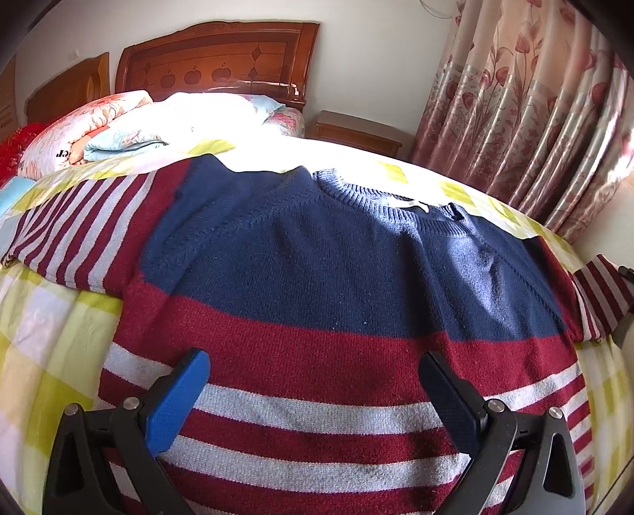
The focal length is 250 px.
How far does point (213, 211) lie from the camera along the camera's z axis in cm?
16.6

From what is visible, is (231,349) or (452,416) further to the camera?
(231,349)

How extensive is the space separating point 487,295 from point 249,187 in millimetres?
218

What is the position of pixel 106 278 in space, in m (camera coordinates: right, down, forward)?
(-0.135, 0.010, 0.116)

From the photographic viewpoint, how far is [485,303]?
0.522 ft

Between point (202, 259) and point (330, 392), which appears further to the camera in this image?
point (202, 259)

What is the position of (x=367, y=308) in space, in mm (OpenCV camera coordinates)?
(28, 28, 134)

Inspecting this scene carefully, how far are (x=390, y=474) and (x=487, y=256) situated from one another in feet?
0.701

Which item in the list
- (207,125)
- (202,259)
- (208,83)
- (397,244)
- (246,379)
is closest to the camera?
(246,379)

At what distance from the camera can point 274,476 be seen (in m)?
0.067

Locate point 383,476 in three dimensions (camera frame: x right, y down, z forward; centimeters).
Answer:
(2.9, 9.3, 7.2)

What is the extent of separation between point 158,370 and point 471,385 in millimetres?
137

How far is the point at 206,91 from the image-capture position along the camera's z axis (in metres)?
1.195

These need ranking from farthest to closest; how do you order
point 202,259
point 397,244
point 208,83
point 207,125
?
point 208,83
point 207,125
point 397,244
point 202,259

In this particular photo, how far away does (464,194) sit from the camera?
1.019 ft

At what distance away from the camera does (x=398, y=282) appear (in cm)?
15.3

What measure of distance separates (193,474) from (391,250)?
182 millimetres

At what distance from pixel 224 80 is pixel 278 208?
1.551 m

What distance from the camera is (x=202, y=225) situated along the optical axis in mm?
154

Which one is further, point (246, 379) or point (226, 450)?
point (246, 379)

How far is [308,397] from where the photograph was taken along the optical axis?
96 mm

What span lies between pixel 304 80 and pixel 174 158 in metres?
1.343

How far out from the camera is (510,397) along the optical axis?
10.2 cm
